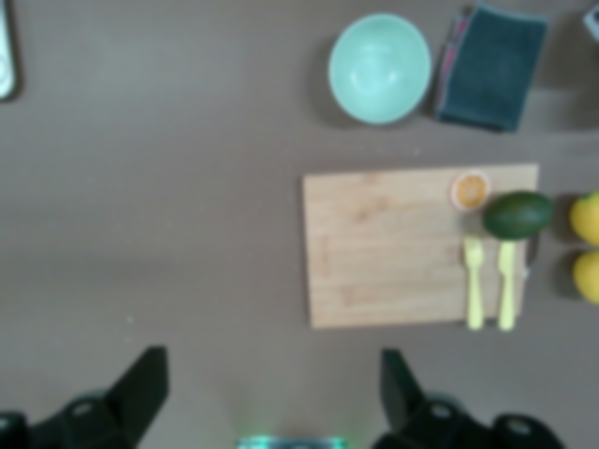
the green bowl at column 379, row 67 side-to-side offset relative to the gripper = right: 113 millimeters
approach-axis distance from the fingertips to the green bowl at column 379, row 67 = 325 millimeters
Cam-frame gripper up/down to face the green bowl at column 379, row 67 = up
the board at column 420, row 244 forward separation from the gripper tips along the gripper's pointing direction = 361 millimeters
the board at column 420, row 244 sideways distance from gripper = right: 187 millimeters
